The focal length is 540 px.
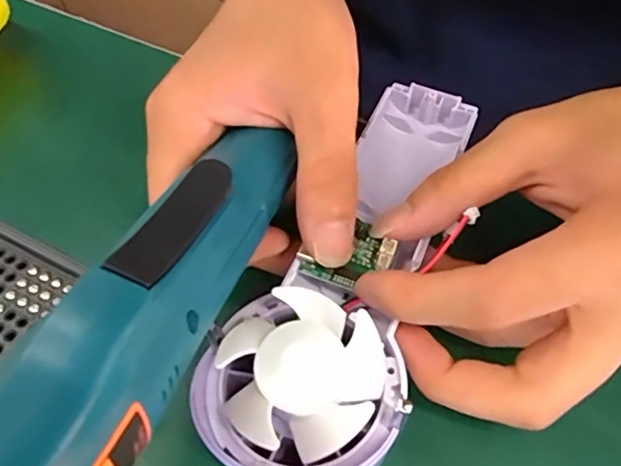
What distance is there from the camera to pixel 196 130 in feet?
0.60

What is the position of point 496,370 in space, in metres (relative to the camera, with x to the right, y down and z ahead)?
(0.058, 0.042, 0.167)

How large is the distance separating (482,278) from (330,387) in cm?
5.3

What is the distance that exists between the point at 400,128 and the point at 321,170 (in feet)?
0.26

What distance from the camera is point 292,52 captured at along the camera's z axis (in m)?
0.18

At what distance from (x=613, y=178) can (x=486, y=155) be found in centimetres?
4.1

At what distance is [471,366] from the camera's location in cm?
17.0

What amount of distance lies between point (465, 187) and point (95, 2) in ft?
3.24

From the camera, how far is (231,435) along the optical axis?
163 mm

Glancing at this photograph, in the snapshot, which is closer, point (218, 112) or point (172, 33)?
point (218, 112)

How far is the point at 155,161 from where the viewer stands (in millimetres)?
188

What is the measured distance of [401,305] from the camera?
6.53 inches

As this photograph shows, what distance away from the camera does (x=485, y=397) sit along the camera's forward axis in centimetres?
16.3

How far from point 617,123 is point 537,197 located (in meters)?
0.04

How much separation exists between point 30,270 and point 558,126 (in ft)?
0.67

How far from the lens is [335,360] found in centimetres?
15.7

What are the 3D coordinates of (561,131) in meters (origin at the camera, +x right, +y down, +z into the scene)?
(0.084, -0.034, 0.175)

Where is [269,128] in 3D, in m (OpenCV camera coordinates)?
(-0.015, -0.038, 0.193)

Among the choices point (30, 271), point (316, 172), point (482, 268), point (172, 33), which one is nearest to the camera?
point (482, 268)

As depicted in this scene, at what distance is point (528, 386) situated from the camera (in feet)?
0.52

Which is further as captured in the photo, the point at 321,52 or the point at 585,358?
the point at 321,52

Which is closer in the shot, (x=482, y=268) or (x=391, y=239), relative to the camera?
(x=482, y=268)

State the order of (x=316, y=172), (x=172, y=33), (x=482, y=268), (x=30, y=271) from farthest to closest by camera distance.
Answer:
(x=172, y=33) → (x=30, y=271) → (x=316, y=172) → (x=482, y=268)
